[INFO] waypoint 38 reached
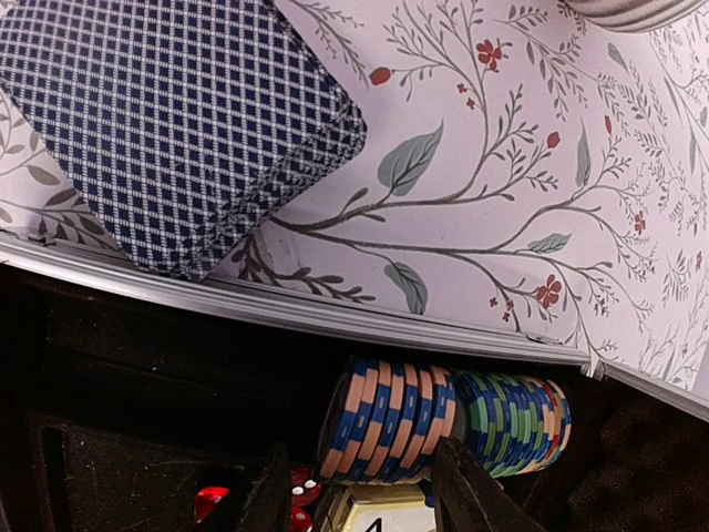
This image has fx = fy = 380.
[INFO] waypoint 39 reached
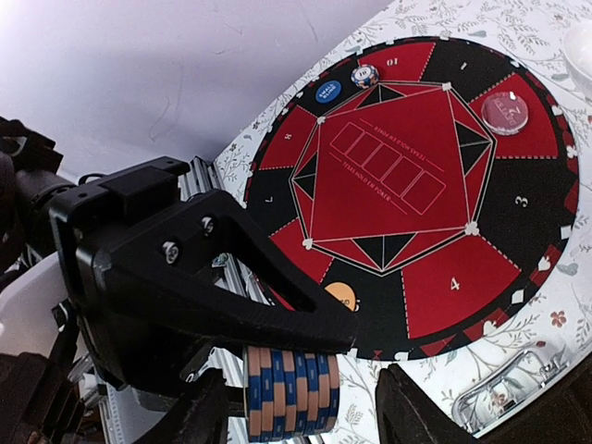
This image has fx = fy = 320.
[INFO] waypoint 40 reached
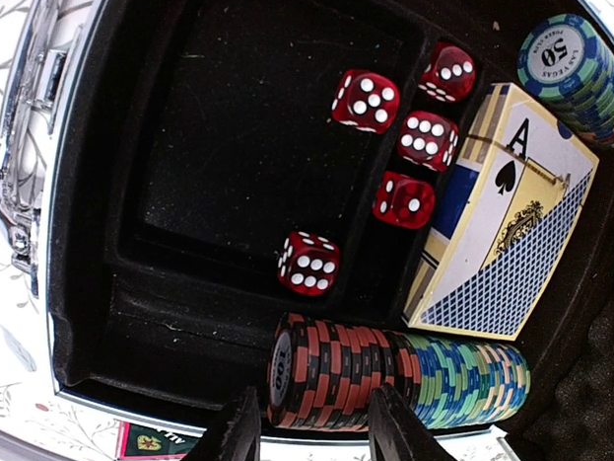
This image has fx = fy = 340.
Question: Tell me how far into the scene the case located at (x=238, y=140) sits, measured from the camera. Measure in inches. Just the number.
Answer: 3.9

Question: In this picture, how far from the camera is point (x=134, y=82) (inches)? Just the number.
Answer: 2.9

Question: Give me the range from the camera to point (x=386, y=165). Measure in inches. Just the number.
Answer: 3.9

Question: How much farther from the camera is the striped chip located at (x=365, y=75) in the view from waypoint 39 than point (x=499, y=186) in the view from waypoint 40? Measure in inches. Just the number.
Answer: 13.4

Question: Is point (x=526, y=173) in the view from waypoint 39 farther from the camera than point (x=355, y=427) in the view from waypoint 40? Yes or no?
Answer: Yes

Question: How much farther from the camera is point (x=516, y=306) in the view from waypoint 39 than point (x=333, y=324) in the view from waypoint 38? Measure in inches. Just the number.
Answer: 6.1

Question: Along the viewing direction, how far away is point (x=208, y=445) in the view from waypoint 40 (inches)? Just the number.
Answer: 2.4

